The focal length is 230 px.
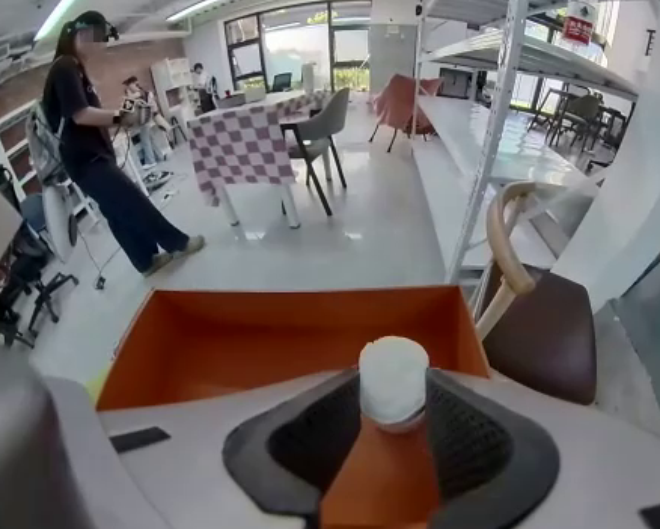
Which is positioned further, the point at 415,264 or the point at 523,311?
the point at 415,264

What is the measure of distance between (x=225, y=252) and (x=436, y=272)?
1349 mm

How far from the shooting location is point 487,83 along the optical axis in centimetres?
350.2

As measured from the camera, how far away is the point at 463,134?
35.98 inches

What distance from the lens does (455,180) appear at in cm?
153.0

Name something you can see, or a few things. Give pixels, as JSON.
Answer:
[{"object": "bottle", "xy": [394, 383]}, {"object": "metal rack", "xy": [513, 55]}]

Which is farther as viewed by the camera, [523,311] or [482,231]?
[482,231]

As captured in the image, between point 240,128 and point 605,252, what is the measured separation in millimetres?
1718

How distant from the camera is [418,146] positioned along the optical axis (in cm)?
213.7

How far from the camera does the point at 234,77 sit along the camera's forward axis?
5024 millimetres

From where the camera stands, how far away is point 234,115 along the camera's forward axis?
110.3 centimetres

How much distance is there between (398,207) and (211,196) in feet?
4.385

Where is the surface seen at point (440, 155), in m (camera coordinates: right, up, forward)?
(1.043, 1.089, 1.908)

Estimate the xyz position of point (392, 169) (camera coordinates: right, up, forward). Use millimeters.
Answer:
(592, 960, 2103)

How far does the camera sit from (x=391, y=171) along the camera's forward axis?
2091 millimetres

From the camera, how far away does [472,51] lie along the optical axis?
0.532 m

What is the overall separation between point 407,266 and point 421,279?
123 millimetres

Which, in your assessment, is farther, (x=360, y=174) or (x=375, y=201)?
(x=360, y=174)
